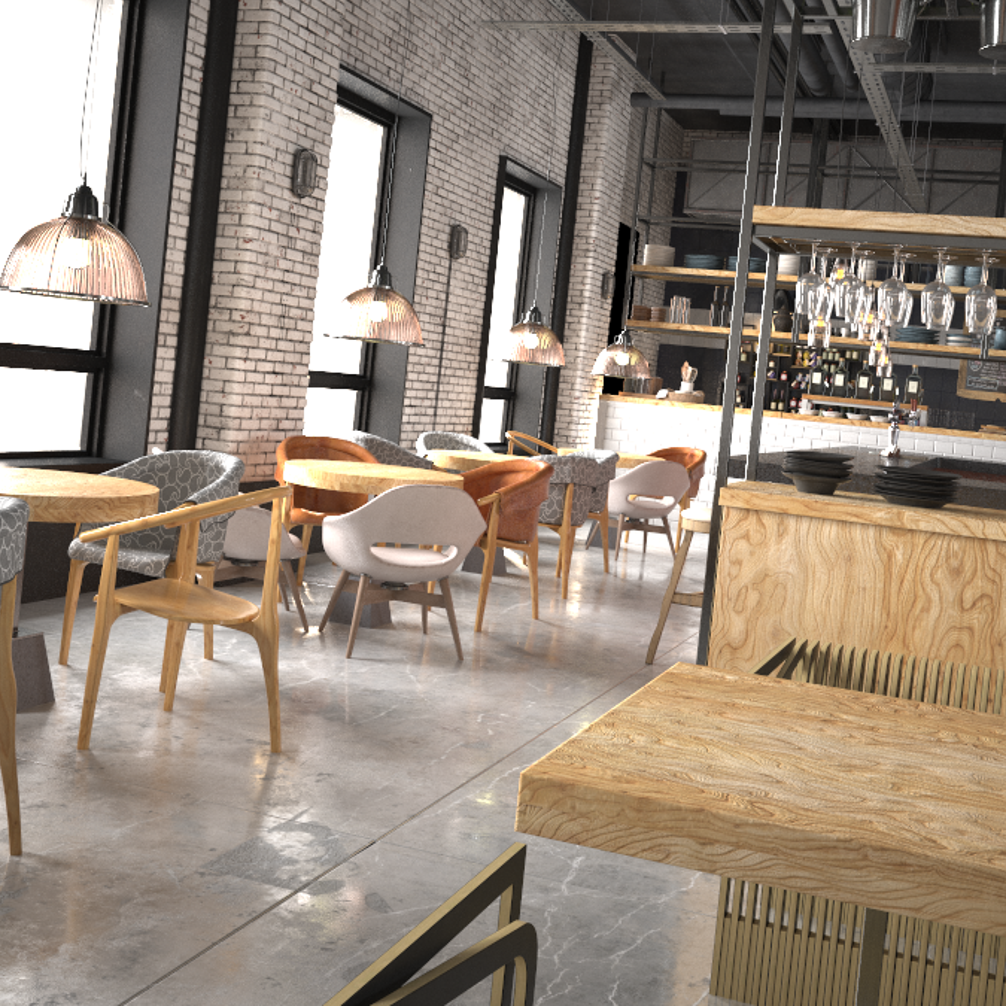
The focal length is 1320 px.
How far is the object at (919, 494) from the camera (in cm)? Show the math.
Edges: (876, 492), (957, 489)
True size ≈ 28.7 cm
Size in pixels = √((957 − 876)² + (492 − 489)²) = 81 px
Depth = focal length × true size ÷ size in pixels = 1320 × 28.7 ÷ 81 = 467.7 cm
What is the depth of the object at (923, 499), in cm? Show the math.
Edges: (877, 493), (956, 492)
True size ≈ 27.8 cm
Size in pixels = √((956 − 877)² + (493 − 492)²) = 79 px
Depth = focal length × true size ÷ size in pixels = 1320 × 27.8 ÷ 79 = 464.5 cm
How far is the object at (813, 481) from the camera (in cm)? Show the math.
Edges: (786, 476), (848, 480)
True size ≈ 22.7 cm
Size in pixels = √((848 − 786)² + (480 − 476)²) = 62 px
Depth = focal length × true size ÷ size in pixels = 1320 × 22.7 ÷ 62 = 483.3 cm
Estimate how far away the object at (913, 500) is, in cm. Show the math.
Edges: (883, 498), (950, 502)
True size ≈ 23.6 cm
Size in pixels = √((950 − 883)² + (502 − 498)²) = 67 px
Depth = focal length × true size ÷ size in pixels = 1320 × 23.6 ÷ 67 = 465.0 cm
